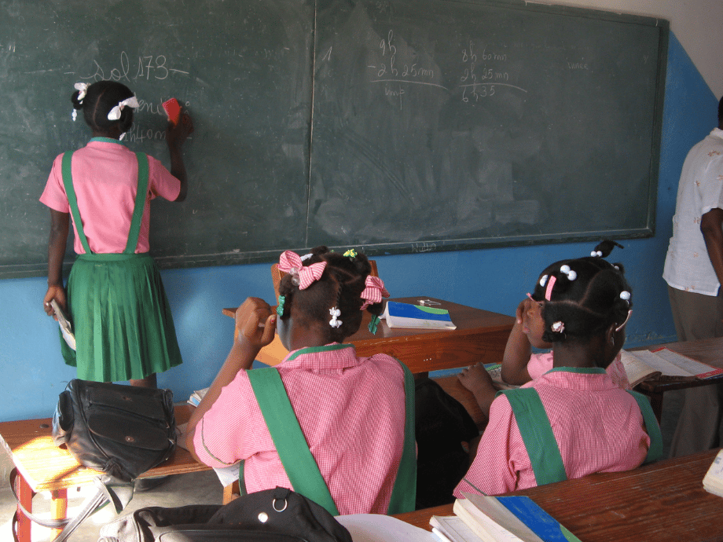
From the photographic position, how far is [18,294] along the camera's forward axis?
286cm

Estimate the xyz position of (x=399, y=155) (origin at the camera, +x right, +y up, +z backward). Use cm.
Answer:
(20, 60, -374)

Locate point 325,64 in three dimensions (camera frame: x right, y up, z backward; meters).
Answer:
(-0.17, 0.98, -3.39)

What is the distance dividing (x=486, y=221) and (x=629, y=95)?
1279 millimetres

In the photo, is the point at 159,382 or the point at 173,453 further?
the point at 159,382

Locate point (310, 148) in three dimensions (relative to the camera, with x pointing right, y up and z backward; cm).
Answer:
(-25, 59, -345)

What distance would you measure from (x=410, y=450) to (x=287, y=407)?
32 centimetres

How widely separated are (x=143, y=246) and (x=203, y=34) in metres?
0.97

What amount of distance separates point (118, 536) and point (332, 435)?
466mm

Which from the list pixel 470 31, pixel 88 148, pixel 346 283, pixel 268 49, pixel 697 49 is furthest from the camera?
pixel 697 49

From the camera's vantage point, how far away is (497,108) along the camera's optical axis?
3990 mm

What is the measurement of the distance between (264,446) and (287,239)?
87.5 inches

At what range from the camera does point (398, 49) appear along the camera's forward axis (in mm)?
3591

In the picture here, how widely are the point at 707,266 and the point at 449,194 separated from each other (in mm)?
1392

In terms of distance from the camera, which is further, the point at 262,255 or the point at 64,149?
the point at 262,255

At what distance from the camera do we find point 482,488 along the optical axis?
1.42 metres

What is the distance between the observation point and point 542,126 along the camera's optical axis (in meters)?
4.16

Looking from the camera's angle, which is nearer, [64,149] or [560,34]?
[64,149]

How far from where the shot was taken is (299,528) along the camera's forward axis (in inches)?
36.4

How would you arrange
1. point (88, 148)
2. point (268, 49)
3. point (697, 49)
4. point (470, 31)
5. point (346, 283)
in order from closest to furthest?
point (346, 283) < point (88, 148) < point (268, 49) < point (470, 31) < point (697, 49)

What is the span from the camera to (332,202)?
141 inches

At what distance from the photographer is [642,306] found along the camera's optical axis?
477 centimetres

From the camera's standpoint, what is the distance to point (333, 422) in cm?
133
